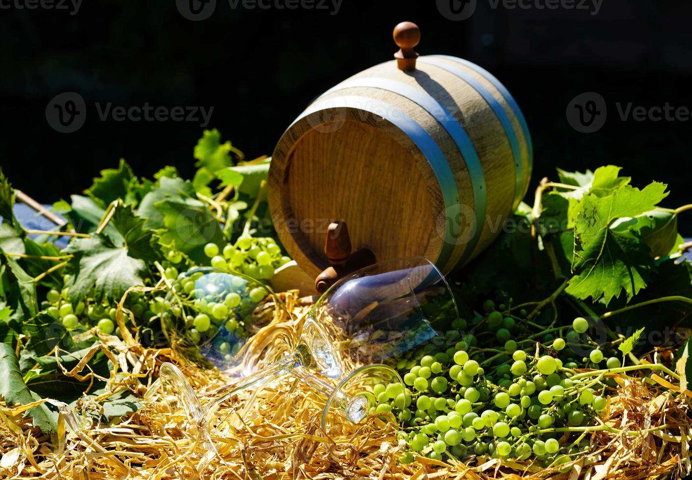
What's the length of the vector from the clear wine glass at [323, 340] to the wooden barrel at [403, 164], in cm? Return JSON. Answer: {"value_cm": 14.6}
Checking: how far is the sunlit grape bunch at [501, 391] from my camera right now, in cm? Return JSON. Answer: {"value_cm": 69.3}
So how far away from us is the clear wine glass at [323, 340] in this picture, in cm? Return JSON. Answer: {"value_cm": 72.0}
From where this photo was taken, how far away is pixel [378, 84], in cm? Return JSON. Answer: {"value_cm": 79.5}
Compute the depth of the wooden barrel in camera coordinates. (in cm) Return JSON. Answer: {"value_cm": 78.4}
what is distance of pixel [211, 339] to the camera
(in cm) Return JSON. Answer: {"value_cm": 77.3}
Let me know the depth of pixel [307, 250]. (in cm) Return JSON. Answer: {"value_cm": 85.3}
